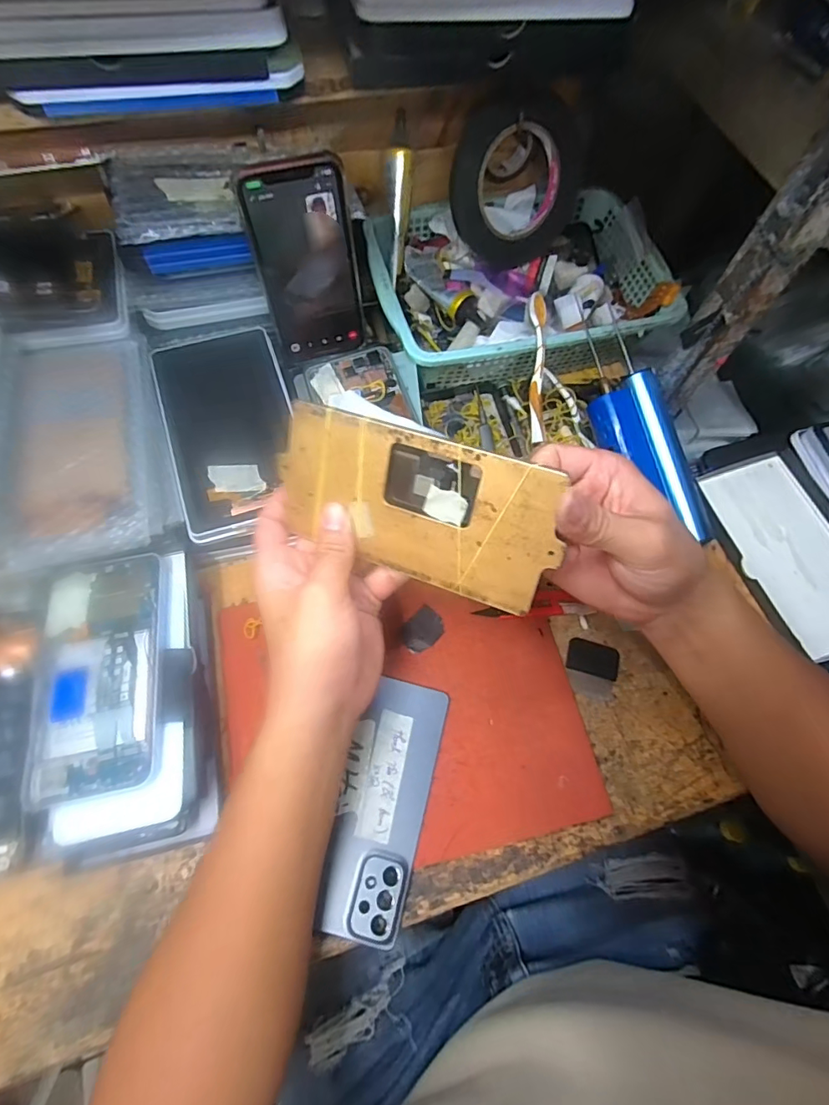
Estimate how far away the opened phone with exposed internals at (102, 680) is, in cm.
32.3
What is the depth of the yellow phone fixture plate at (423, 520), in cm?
28.0
